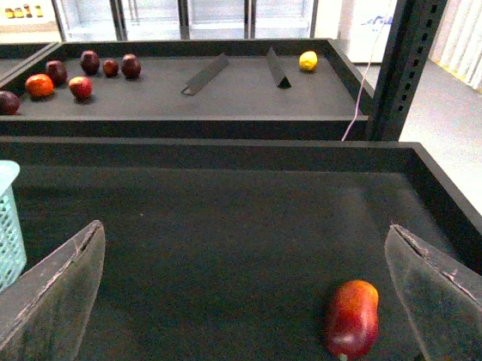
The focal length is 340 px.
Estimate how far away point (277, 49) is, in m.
1.497
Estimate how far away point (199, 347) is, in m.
0.468
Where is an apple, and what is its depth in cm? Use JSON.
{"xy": [80, 85], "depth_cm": 114.1}
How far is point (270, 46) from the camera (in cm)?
149.7
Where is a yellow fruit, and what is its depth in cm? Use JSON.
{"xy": [308, 58], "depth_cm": 131.5}
